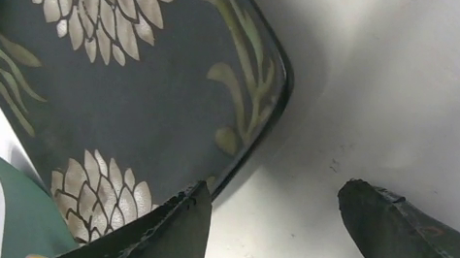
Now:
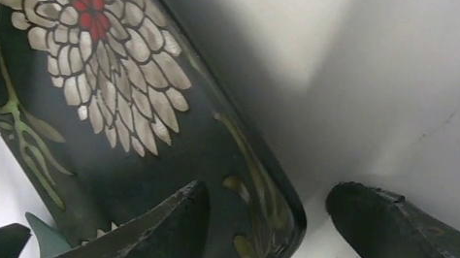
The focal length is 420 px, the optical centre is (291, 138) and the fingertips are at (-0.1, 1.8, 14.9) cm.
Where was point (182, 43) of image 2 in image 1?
out of view
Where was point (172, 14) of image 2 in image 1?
out of view
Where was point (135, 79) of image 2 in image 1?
out of view
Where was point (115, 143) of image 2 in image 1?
[94, 56]
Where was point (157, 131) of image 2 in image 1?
[140, 32]
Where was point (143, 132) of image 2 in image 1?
[125, 36]
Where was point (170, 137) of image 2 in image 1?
[153, 35]
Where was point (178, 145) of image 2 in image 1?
[161, 43]
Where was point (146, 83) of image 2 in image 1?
out of view
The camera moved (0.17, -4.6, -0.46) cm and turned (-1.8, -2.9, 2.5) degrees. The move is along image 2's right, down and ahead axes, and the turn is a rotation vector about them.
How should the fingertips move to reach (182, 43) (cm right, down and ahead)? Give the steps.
Match in image 1: out of view, so can't triangulate
Depth by eye ~ 15.2 cm
Right of the camera = (x - centre x) * depth / focal length = (182 - 291) * 15.2 / 420 = -3.9 cm
Down from the camera = (y - centre y) * depth / focal length = (43 - 138) * 15.2 / 420 = -3.4 cm
Offset = (right, down, depth) - fingertips = (-3.9, -3.4, 15.2) - (-0.1, 1.8, 14.9) = (-3.8, -5.2, 0.3) cm
Would closing now pinch that exact spot? no
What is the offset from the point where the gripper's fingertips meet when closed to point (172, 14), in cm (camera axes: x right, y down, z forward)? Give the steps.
Match in image 1: out of view, so can't triangulate
Depth by eye ~ 15.2 cm
Right of the camera = (x - centre x) * depth / focal length = (172 - 291) * 15.2 / 420 = -4.3 cm
Down from the camera = (y - centre y) * depth / focal length = (14 - 138) * 15.2 / 420 = -4.5 cm
Offset = (right, down, depth) - fingertips = (-4.3, -4.5, 15.2) - (-0.1, 1.8, 14.9) = (-4.2, -6.3, 0.3) cm
Would closing now pinch that exact spot? no
